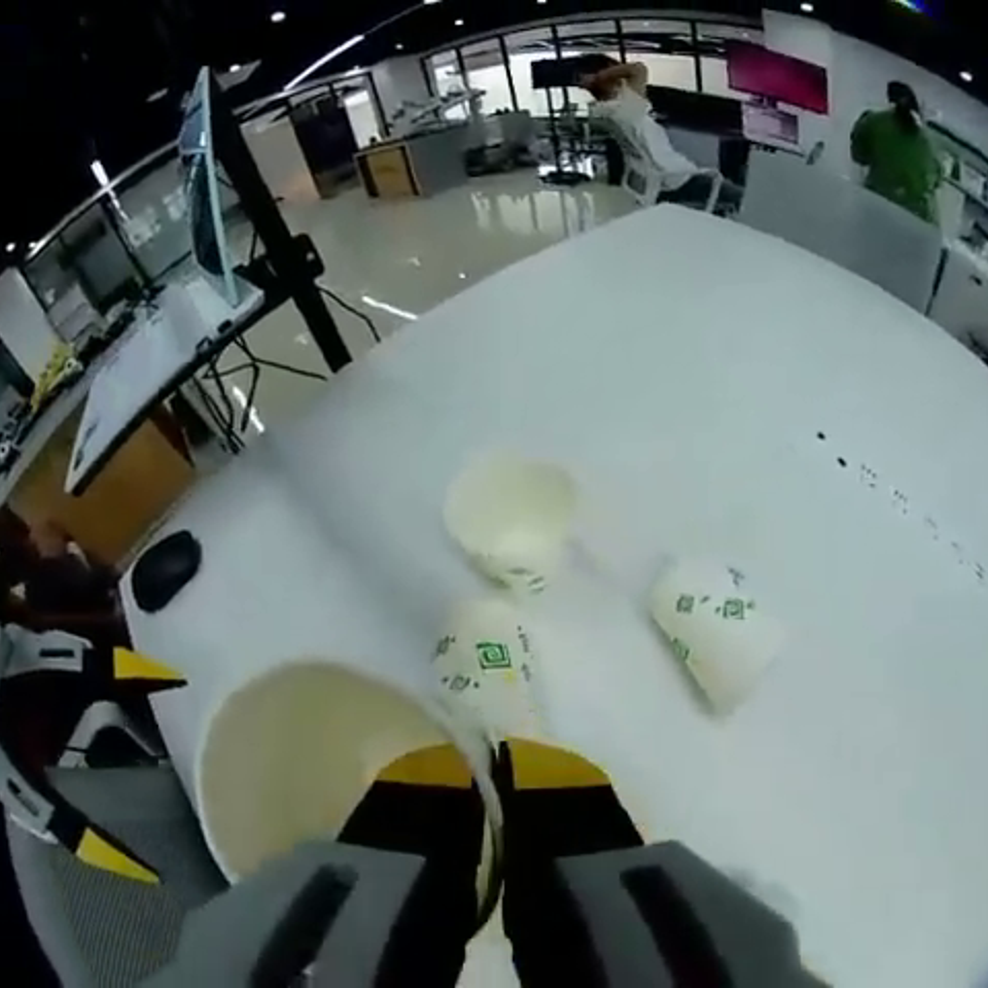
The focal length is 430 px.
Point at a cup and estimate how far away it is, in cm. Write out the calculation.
Position in the image: (509, 513)
Opposite edges: (444, 505), (568, 536)
Apparent size = √((568 - 444)² + (536 - 505)²) = 128 px
Real size ≈ 7.0 cm
Depth = focal length · real size / apparent size = 430 · 7.0 / 128 = 23.5 cm
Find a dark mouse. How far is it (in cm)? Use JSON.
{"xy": [165, 567], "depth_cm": 33.9}
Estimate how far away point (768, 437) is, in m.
0.32
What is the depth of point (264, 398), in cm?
178.8
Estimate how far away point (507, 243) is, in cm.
229.1
